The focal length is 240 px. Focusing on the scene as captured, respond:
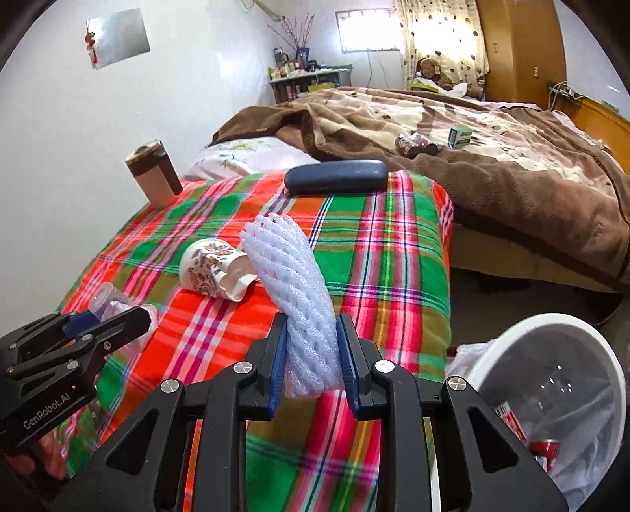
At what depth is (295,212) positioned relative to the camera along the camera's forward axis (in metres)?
0.30

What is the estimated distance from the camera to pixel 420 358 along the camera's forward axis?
5.79 inches

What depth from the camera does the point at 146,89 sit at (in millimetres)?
872

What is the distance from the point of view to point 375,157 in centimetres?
50.5

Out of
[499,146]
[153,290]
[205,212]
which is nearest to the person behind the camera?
[153,290]

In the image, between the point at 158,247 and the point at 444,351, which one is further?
the point at 158,247

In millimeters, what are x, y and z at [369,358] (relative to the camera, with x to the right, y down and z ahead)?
(23, 36, 83)

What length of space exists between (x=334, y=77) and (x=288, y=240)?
2.33 m

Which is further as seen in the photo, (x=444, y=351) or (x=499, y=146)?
(x=499, y=146)

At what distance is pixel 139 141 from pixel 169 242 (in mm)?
1151

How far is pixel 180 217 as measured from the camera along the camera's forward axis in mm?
369

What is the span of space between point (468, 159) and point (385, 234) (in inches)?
17.69

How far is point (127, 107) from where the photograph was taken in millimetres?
815

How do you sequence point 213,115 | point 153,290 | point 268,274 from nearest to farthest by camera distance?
point 268,274
point 153,290
point 213,115

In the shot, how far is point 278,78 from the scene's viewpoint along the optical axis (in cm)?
183.8

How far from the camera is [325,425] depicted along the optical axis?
0.424ft

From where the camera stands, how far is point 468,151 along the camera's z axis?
0.52 m

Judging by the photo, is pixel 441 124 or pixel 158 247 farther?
pixel 441 124

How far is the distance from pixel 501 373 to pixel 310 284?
0.17m

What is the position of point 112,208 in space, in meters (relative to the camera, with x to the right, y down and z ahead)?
(-1.006, -0.272, 0.925)

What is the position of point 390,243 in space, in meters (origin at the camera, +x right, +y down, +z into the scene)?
(0.081, -0.018, 0.231)

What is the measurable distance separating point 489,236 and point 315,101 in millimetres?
1121
